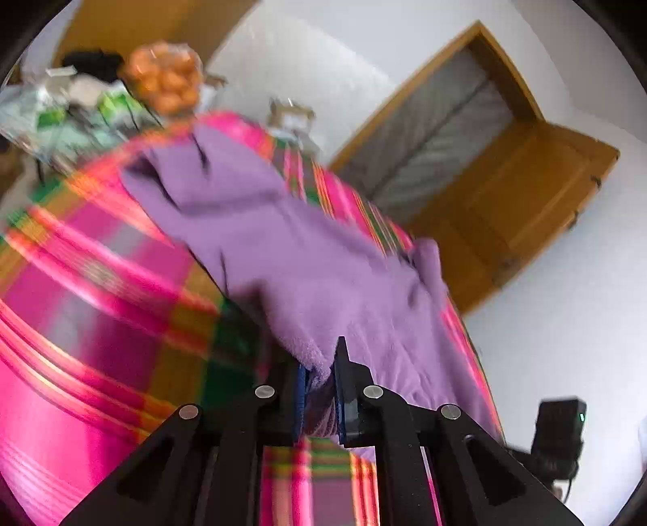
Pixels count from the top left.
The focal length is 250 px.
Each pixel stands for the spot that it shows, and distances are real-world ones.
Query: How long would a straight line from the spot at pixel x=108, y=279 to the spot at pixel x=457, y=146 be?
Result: 80.6 inches.
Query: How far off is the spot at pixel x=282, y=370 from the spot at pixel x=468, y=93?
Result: 80.4 inches.
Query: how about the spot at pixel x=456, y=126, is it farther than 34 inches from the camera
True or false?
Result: True.
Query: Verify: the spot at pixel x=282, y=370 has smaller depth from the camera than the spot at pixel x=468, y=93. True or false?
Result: True.
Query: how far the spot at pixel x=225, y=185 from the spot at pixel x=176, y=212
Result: 2.1 inches.
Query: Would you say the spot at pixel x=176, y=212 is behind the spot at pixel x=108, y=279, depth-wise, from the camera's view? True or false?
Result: True.
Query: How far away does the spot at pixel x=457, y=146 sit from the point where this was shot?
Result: 58.4 inches.
